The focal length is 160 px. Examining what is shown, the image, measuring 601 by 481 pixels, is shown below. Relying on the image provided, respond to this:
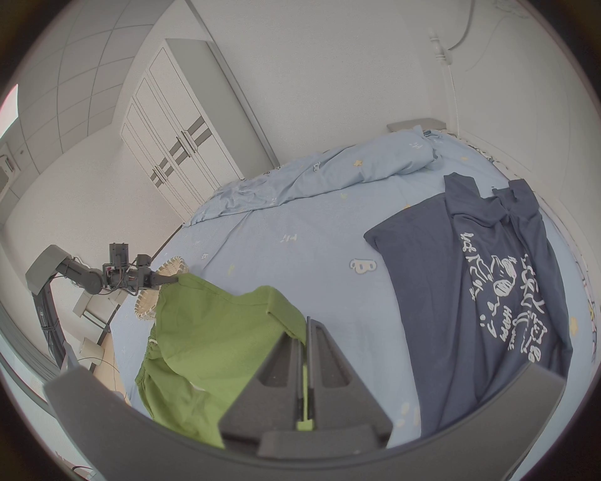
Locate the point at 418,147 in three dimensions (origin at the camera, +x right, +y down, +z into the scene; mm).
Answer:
(412, -325, 434)

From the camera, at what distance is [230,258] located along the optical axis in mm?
512

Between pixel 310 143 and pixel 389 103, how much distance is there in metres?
0.785

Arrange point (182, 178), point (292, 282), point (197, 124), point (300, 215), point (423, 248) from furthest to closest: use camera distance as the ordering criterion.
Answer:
1. point (182, 178)
2. point (197, 124)
3. point (300, 215)
4. point (292, 282)
5. point (423, 248)

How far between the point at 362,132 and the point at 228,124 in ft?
3.804

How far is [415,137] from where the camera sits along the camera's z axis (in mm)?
480

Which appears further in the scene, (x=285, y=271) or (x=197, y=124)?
(x=197, y=124)

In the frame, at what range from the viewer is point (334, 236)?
15.40 inches

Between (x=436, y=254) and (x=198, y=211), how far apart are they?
4.568ft

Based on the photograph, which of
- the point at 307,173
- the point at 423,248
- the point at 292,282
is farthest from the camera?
the point at 307,173

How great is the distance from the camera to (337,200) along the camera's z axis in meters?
0.508

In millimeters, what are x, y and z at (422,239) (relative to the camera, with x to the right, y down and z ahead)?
(236, -2, 267)

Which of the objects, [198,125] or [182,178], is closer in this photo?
[198,125]

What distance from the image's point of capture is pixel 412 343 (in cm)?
16.8

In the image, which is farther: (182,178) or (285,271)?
(182,178)

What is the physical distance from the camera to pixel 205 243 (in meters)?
0.699

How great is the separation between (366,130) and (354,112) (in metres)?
0.188

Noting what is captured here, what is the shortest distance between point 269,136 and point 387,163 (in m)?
1.406

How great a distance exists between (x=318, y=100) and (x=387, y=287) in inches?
60.37

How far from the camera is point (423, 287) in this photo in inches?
8.34

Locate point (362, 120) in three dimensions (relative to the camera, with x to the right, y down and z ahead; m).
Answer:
(0.528, -1.016, 1.118)

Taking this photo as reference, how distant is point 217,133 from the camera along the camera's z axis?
3.446 ft

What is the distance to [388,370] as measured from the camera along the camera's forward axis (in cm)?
16.2
